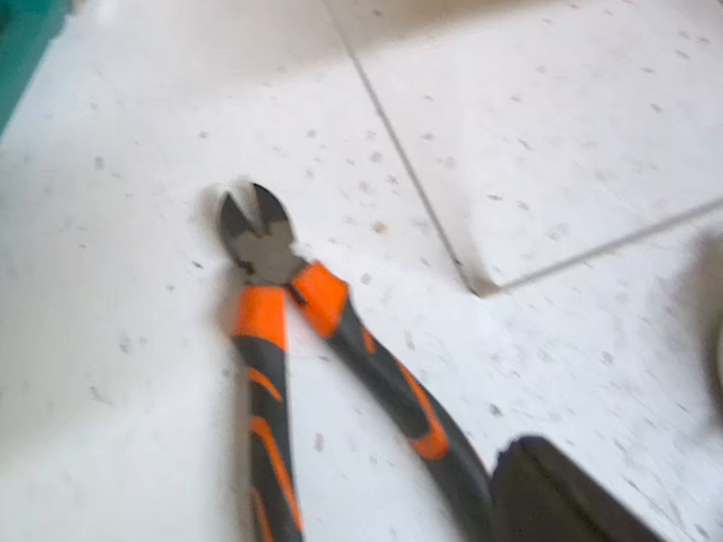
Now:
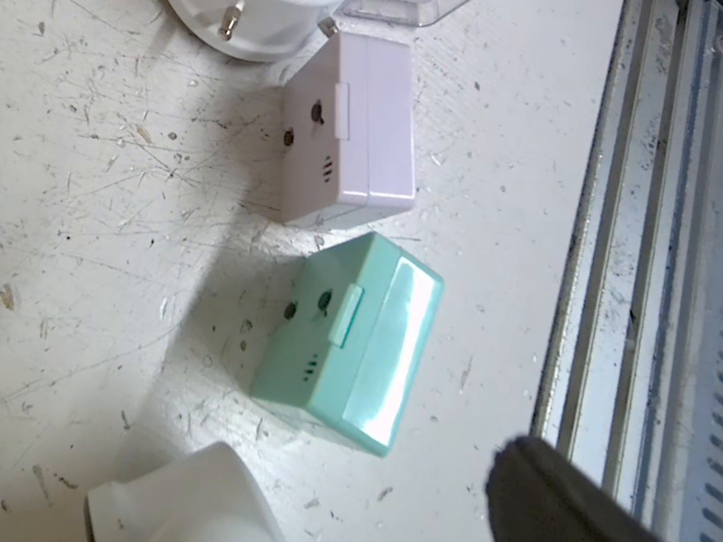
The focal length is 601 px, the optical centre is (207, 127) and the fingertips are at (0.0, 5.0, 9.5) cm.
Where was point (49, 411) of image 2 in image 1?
out of view
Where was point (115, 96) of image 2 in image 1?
[653, 453]
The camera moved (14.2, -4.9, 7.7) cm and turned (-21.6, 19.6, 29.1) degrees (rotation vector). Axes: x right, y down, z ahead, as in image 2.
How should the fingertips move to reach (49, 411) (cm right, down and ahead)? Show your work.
Same point in image 1: out of view, so can't triangulate
Estimated depth ≈ 20.5 cm
Right of the camera ≈ -5.4 cm
Down from the camera ≈ 9.1 cm
From the fingertips = (right, down, depth) - fingertips = (-5.4, 9.1, 20.5) - (0.0, 5.0, 9.5) = (-5.4, 4.1, 11.0) cm
Between the fingers? no
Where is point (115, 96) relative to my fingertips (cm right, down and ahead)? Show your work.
Same point in image 1: (653, 453)
Lens distortion: small
Without the rotation = (653, 453) rotated by (21.6, -19.6, -29.1) degrees = (407, 26)
Disparity in x = 407 - 115 = 292 px
Pixels from centre = 407 - 207 = 200 px
Depth = (focal length * move right - pixels from centre * move ahead) / disparity = (601 * 14.2 - 200 * 7.7) / 292 = (8534.2 - 1540) / 292 = 6994.2 / 292 = 24.0 cm
Right of the camera = (x - centre x) * depth / focal length = (115 - 207) * 24.0 / 601 = -3.7 cm
Down from the camera = (y - centre y) * depth / focal length = (96 - 127) * 24.0 / 601 = -1.2 cm
From the fingertips = (right, down, depth) - fingertips = (-3.7, -1.2, 24.0) - (0.0, 5.0, 9.5) = (-3.7, -6.2, 14.5) cm
Between the fingers? no
